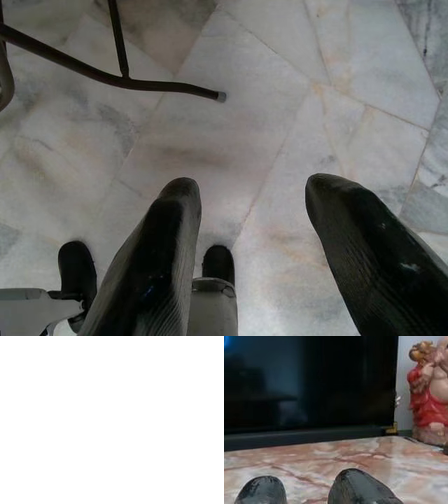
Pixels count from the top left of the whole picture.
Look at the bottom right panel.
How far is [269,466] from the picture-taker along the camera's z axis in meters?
0.713

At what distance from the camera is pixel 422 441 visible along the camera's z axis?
1536mm

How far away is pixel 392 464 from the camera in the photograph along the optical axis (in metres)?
0.723

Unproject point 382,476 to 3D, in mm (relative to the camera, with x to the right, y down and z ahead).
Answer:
(84, 104, 647)

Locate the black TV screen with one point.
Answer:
[263,352]

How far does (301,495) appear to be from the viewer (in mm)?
549

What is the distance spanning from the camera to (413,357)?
5.198 feet

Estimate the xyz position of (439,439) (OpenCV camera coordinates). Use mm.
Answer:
(422, 88, 1506)

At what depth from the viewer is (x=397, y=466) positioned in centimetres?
70.9

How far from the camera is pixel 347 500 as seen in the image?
0.271 ft

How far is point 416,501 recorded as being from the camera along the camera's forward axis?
533mm
